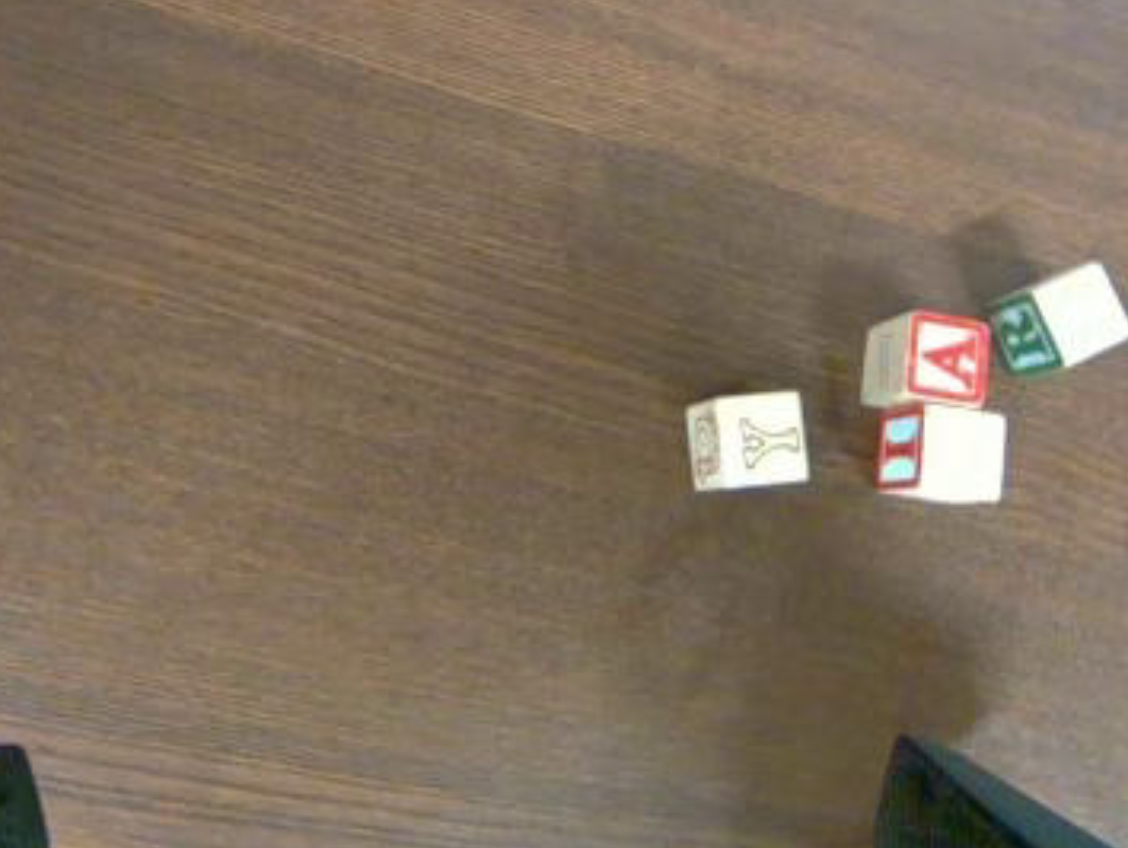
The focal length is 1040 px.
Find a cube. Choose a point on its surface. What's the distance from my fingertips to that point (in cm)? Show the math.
Where the fingertips would meet: at (457, 798), depth ~ 9.5 cm
Cube: at (1062, 320), depth ~ 36.6 cm
Ahead = object depth - fingertip depth = 36.6 - 9.5 = 27.1 cm
Right of the fingertips ~ 21.3 cm
Down from the fingertips ~ -7.4 cm
Straight-line distance = sqrt(ahead**2 + right**2 + down**2) = sqrt(27.1**2 + 21.3**2 + (-7.4)**2) = 35.3 cm
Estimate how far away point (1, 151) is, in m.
0.352
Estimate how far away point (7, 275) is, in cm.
34.8
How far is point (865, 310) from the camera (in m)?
0.390
